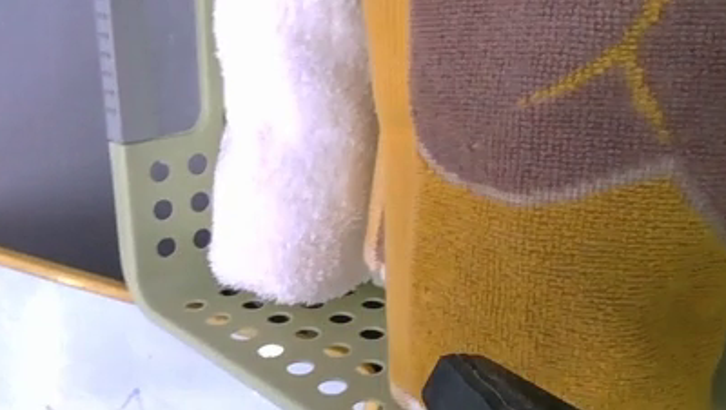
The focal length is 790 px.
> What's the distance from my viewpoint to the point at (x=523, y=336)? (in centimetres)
It's roughly 18.7cm from the lens.
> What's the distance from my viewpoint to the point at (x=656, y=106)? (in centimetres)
It's roughly 17.0cm from the lens.
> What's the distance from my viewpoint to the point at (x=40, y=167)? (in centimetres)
It's roughly 32.2cm from the lens.
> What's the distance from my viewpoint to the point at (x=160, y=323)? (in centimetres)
It's roughly 28.0cm from the lens.
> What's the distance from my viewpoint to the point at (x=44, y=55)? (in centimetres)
It's roughly 30.2cm from the lens.
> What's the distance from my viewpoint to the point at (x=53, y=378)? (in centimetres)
It's roughly 32.0cm from the lens.
